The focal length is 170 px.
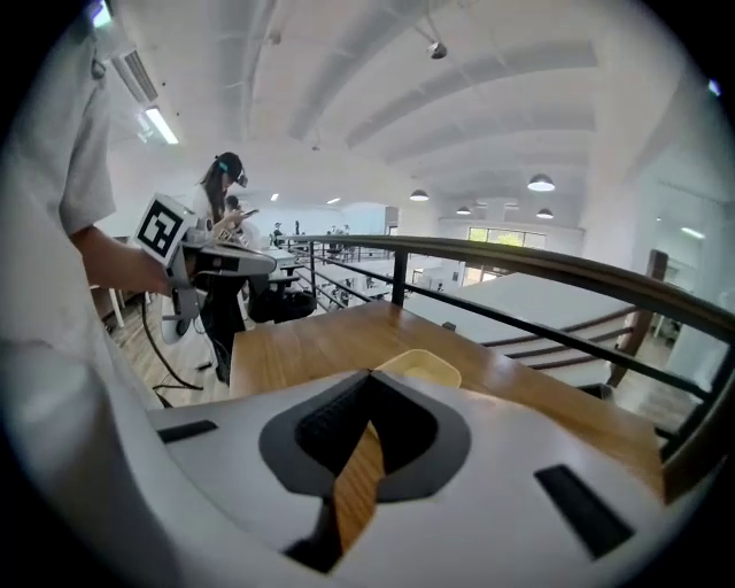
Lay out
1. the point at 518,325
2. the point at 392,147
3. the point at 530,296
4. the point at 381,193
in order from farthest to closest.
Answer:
the point at 381,193, the point at 392,147, the point at 530,296, the point at 518,325

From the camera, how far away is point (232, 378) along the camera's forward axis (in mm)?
295

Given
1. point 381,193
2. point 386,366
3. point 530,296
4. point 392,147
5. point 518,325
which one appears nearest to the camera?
point 386,366

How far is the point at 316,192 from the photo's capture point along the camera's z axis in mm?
5030

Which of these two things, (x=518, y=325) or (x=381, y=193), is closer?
(x=518, y=325)

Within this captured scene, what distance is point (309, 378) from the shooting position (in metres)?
0.33

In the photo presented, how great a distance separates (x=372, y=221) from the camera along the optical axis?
603.1 centimetres

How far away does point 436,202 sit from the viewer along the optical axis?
574.3 cm

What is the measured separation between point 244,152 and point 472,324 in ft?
21.24

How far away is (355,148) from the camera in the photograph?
4.34 metres

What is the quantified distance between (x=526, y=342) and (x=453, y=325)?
3.207 feet

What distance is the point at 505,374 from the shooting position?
32.7 centimetres

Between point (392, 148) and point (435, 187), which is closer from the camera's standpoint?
point (392, 148)

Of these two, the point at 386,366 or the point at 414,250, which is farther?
the point at 414,250

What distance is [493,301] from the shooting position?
69.88 inches

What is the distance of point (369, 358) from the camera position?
15.99 inches

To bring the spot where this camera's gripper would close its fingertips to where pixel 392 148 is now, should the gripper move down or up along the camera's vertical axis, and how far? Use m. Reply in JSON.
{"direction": "up", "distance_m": 4.105}

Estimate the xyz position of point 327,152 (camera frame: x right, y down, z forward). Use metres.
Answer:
(-1.270, -4.114, 4.351)

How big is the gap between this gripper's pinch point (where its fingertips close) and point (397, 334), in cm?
42.8

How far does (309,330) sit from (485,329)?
7.398ft

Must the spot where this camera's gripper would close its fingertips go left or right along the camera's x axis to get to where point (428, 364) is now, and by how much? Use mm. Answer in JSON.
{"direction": "right", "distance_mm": 127}

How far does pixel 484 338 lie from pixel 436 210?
5.33 metres

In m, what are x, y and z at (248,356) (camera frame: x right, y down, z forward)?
(-0.306, 0.172, 0.368)

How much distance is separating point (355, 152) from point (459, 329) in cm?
560.2

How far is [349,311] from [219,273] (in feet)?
1.65

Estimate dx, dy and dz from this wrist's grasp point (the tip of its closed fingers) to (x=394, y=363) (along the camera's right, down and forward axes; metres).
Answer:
(0.056, 0.098, 0.223)

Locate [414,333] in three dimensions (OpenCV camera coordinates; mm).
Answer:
(137, 141, 522)
